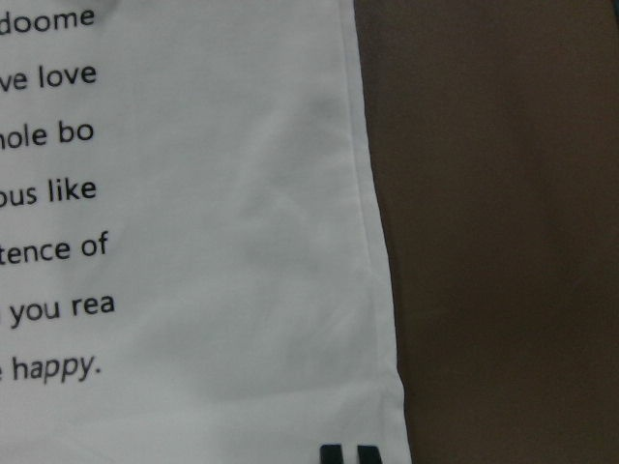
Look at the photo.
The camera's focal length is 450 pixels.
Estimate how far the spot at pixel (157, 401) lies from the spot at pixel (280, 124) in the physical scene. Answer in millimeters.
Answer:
115mm
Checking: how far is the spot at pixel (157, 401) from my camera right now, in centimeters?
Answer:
16.8cm
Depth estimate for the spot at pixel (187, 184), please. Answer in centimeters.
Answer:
17.1cm
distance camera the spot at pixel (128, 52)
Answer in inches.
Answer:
6.8in
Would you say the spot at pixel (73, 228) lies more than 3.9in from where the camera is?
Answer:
yes
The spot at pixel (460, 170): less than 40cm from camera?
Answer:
yes
